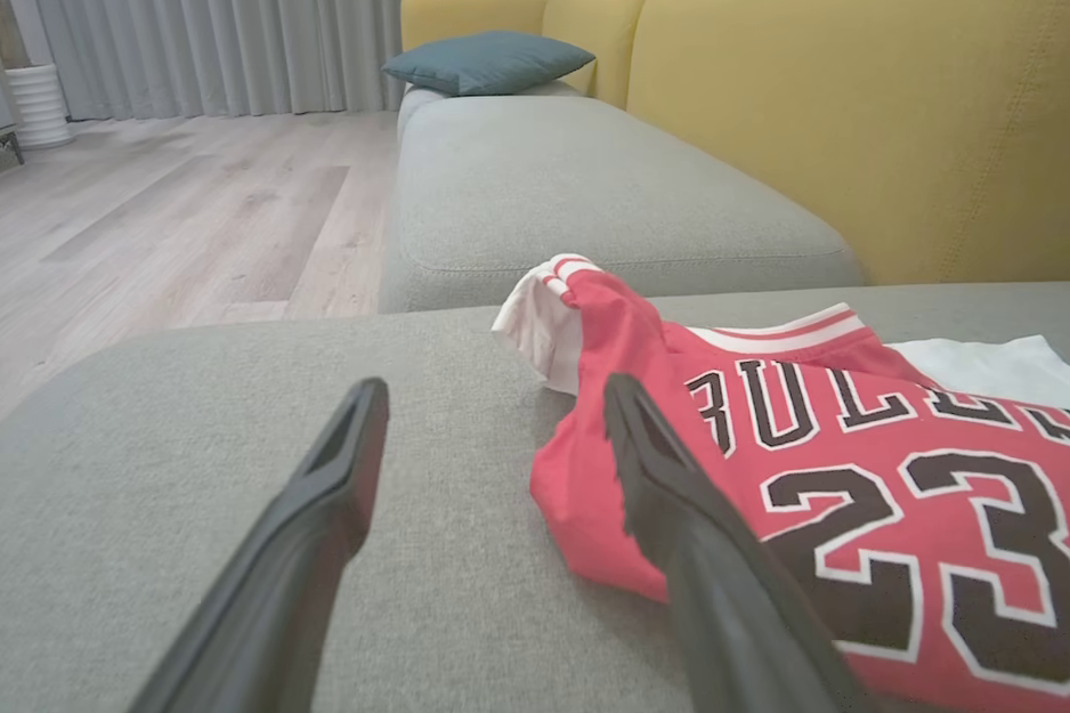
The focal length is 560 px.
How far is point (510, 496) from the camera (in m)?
0.254
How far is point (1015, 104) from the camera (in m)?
0.516
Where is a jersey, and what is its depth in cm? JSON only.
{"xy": [997, 544], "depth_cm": 15.5}
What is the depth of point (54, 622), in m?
0.210
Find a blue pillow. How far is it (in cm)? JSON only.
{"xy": [495, 62], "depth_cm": 155.4}
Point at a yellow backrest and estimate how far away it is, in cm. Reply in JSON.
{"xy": [951, 77], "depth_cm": 56.2}
